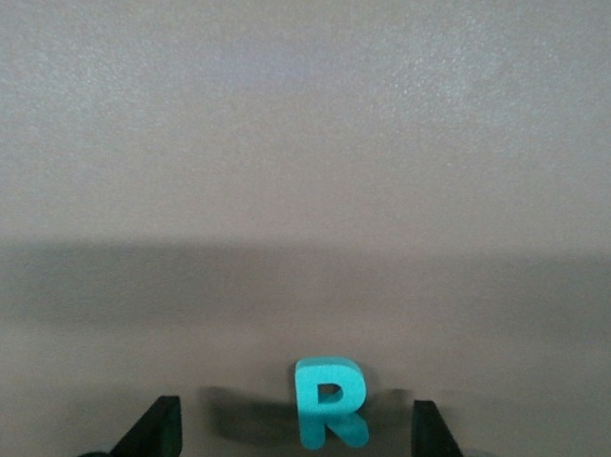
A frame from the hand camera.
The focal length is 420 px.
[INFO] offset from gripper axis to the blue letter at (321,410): 0.01m right / 0.01m up
